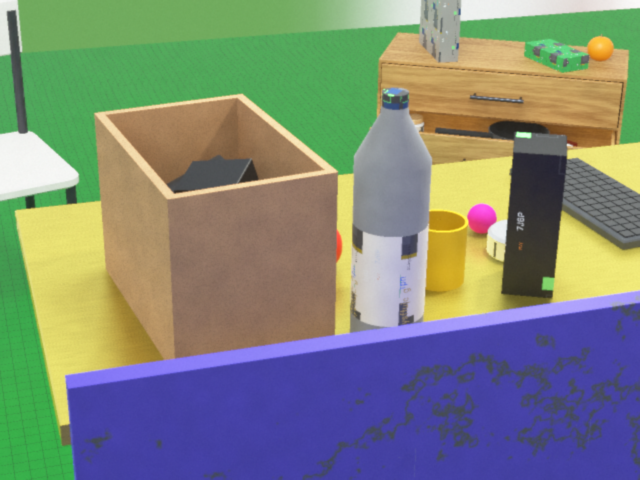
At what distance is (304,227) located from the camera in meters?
1.36

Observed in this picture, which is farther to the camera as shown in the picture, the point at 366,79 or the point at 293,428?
the point at 366,79

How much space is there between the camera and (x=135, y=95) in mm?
5251

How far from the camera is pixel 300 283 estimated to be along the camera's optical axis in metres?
1.39

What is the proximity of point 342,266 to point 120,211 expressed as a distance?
32.1cm

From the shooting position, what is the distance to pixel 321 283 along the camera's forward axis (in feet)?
4.59

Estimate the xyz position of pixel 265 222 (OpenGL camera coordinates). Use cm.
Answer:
(-6.1, 1.9, -133.4)

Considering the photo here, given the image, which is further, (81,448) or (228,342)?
(228,342)

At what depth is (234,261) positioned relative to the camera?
1.34 meters

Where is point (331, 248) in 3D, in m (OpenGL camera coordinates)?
(0.013, -0.010, -1.385)

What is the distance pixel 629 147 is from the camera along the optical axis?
6.734ft

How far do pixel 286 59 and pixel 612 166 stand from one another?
3922 millimetres

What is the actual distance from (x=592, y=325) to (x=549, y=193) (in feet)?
1.56

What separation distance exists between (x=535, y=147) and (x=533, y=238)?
0.12m

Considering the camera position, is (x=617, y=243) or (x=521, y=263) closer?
(x=521, y=263)

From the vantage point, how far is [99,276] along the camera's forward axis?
1.59 meters

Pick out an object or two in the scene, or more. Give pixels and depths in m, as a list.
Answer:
- ball (481, 218): 1.702 m
- box (534, 214): 1.504 m

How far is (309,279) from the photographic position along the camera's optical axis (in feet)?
4.56
